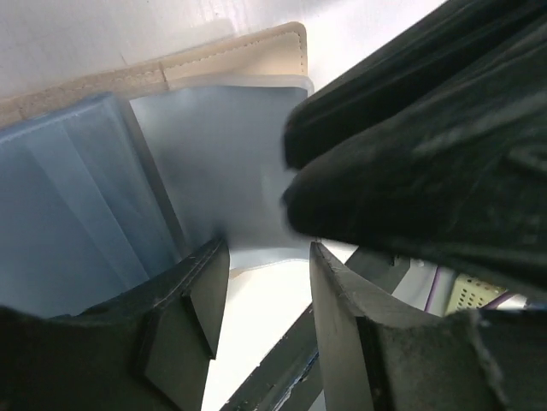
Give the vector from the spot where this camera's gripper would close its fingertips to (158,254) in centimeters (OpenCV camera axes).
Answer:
(-4.3, 0.2, -1.5)

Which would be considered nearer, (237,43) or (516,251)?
(516,251)

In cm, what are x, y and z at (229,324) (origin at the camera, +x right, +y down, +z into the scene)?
(-2.8, 6.6, 19.3)

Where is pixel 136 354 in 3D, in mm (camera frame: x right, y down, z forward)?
(-24, 25, 56)

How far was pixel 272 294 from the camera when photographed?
0.215 metres

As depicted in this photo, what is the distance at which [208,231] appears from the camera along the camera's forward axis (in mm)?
148

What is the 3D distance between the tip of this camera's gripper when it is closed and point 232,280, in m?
0.044

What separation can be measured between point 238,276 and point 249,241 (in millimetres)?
35

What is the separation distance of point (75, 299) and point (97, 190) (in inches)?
1.55

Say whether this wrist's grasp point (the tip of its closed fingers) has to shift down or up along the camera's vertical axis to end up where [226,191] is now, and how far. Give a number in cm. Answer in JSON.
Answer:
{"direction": "up", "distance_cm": 2.4}

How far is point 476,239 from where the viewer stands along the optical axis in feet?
0.205

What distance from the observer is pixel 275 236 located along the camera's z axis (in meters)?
0.161

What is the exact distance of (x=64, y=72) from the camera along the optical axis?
96 millimetres

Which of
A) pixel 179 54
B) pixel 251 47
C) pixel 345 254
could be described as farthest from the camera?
pixel 345 254

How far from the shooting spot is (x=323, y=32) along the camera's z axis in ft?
0.552

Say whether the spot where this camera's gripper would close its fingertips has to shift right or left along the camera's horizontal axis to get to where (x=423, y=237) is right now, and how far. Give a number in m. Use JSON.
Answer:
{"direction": "right", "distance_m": 0.033}

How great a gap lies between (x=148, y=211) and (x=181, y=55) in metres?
0.058

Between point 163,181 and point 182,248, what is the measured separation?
3.3cm

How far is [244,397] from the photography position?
0.232 meters

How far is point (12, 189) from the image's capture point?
93 mm

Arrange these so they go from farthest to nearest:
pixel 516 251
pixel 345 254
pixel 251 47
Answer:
pixel 345 254
pixel 251 47
pixel 516 251

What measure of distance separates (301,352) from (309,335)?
0.050ft

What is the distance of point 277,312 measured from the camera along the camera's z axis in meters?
0.227

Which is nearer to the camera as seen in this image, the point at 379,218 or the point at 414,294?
the point at 379,218

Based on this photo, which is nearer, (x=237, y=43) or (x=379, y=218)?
(x=379, y=218)

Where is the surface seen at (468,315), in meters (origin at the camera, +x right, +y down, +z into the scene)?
(0.019, 0.011, 0.033)
